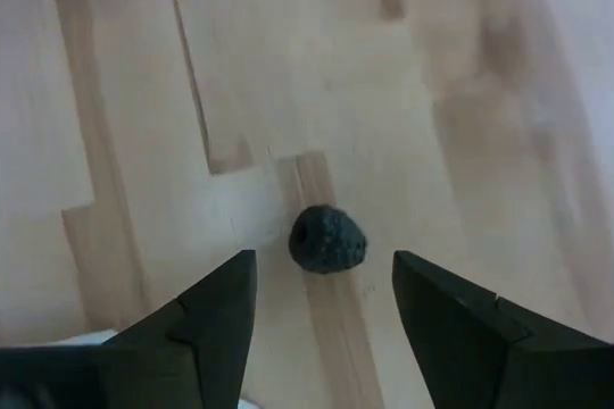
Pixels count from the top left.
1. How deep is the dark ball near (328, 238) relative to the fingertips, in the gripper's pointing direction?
0.5 in.
